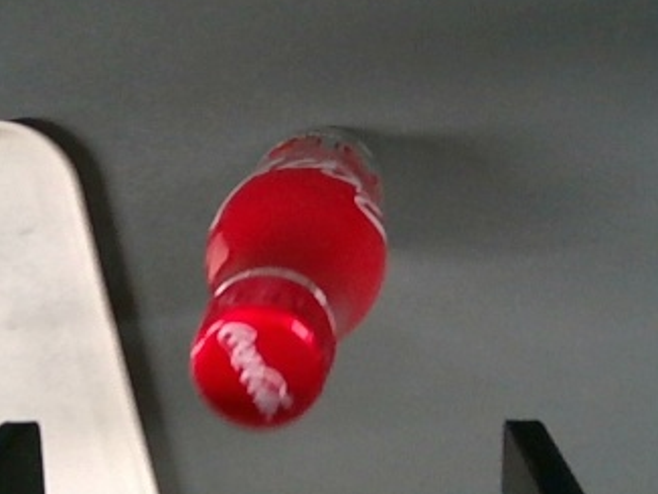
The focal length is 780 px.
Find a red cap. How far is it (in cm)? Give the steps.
Pixel: (266, 341)
Opposite edges: (234, 419), (295, 278)
Size in pixels = √((295 − 234)² + (419 − 278)²) = 154 px
Real size ≈ 3.0 cm
Depth = focal length × real size / size in pixels = 780 × 3.0 / 154 = 15.2 cm
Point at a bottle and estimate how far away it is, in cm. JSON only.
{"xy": [296, 237], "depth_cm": 19.2}
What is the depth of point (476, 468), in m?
0.344
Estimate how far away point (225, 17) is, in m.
0.318
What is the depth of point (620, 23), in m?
0.311
